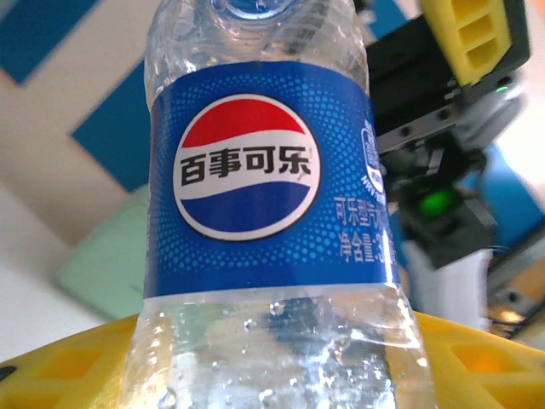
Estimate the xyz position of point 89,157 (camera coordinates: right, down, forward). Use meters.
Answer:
(-0.357, -0.091, 0.648)

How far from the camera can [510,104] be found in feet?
0.79

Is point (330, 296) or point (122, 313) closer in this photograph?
point (330, 296)

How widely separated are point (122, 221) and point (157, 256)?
18.55 inches

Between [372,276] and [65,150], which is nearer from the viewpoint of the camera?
[372,276]

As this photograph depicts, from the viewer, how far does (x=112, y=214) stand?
509 millimetres

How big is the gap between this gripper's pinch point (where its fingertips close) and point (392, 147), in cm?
12.6

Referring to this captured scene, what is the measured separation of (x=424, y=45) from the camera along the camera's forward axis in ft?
0.55

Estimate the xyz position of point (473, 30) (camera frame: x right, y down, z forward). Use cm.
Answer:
(7.2, -6.3, 12.0)

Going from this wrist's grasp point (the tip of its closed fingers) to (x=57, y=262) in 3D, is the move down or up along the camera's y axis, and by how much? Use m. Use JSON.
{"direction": "down", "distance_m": 0.067}

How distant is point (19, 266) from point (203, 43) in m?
0.59

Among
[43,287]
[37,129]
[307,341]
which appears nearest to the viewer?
[307,341]

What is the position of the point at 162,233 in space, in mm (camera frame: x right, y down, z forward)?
(-25, 7, 75)

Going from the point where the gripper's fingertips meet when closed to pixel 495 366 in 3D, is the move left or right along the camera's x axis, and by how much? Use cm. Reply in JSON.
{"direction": "right", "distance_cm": 4.5}

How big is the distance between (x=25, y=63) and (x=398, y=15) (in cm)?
68.2

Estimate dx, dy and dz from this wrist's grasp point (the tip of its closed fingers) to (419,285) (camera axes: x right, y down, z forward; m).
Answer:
(0.148, 0.049, 0.247)

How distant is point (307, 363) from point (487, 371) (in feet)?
0.14

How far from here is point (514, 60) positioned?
0.423 feet

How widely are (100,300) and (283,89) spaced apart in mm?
591

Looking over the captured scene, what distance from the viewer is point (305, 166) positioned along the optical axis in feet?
0.23

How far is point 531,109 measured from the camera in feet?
2.04

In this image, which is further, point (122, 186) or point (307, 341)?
point (122, 186)

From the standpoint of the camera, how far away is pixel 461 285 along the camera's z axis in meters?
0.32

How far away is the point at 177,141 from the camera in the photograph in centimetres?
7.7

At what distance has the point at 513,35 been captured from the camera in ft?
0.40

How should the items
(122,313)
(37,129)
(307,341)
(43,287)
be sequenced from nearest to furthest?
(307,341) < (43,287) < (122,313) < (37,129)

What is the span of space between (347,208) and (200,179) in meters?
0.03
